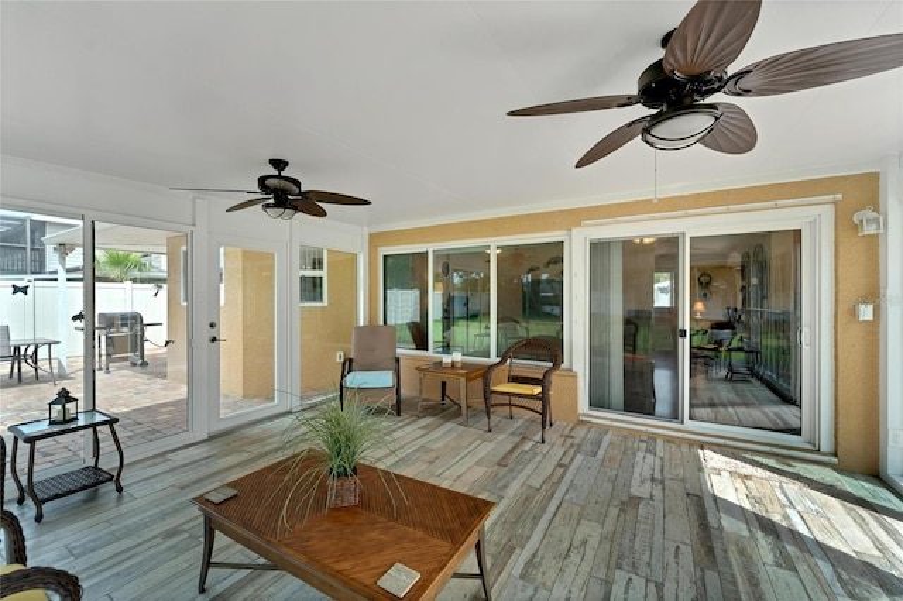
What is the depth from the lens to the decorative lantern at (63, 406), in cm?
263.5
